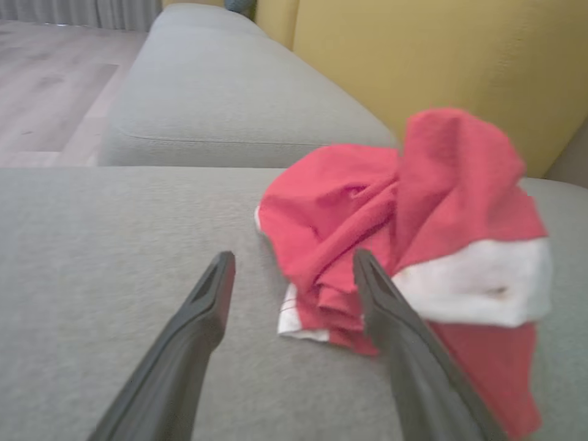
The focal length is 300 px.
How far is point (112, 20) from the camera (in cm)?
274.2
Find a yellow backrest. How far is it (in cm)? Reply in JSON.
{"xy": [514, 60], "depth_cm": 45.7}
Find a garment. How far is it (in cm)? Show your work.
Position in the image: (429, 204)
Opposite edges: (281, 315), (550, 257)
Size in pixels = sqrt((550 - 281)**2 + (315 - 257)**2) = 275 px
Real size ~ 12.8 cm
Depth = focal length * real size / size in pixels = 300 * 12.8 / 275 = 14.0 cm
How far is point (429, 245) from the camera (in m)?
0.130
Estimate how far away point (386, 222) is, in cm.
16.9
